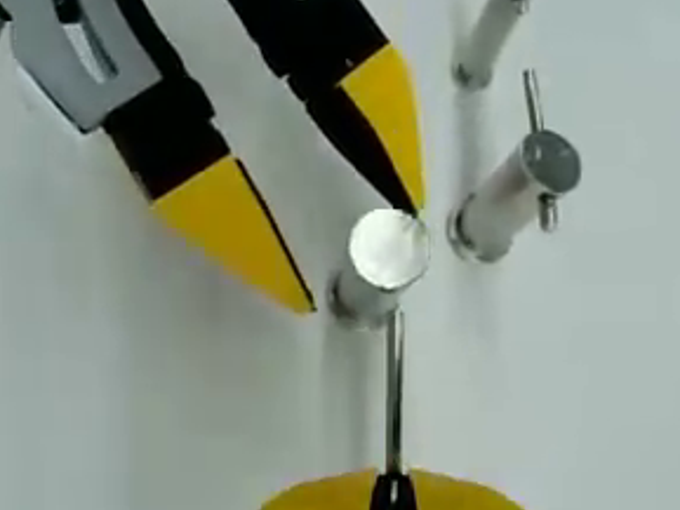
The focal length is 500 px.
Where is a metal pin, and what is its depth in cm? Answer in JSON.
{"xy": [384, 264], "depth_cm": 11.4}
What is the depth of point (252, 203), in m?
0.111
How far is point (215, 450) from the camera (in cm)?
15.7
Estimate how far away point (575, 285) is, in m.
0.191
